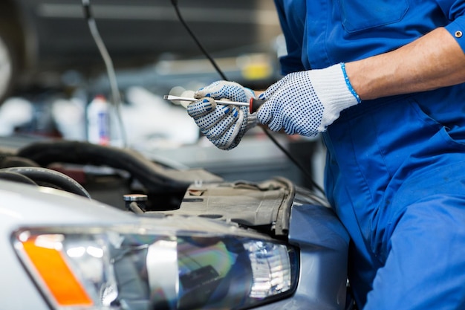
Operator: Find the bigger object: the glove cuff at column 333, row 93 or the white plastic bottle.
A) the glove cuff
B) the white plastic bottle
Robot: B
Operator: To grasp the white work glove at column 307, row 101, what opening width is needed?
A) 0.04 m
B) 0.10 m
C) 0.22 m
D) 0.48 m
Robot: B
